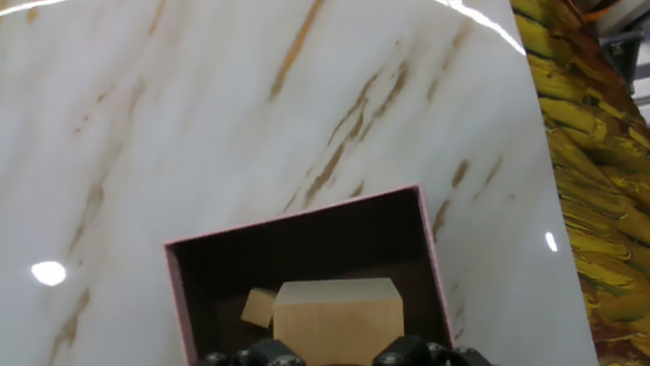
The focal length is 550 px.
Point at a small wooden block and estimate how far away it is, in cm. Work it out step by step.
Location: (256, 313)
Edge pixels: (254, 324), (265, 290)
Span in pixels = sqrt((265 - 254)^2 + (324 - 290)^2) = 36 px
True span ≈ 2.2 cm
Depth = focal length * true span / span in pixels = 550 * 2.2 / 36 = 33.6 cm
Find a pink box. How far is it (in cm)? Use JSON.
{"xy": [360, 239], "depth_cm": 36.5}
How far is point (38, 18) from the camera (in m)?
0.377
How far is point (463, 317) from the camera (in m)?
0.365
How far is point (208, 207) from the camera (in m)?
0.371
